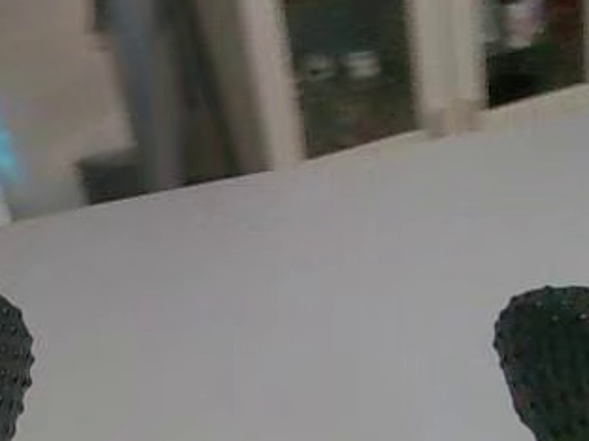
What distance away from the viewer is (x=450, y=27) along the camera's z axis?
4.306 feet

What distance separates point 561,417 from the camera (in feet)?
0.30

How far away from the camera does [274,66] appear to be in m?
1.24

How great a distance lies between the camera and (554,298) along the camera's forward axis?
9.7cm

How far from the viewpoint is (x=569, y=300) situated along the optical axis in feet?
0.31

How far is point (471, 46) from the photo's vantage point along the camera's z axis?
4.375 feet

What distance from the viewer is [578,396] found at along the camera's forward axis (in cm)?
8.9
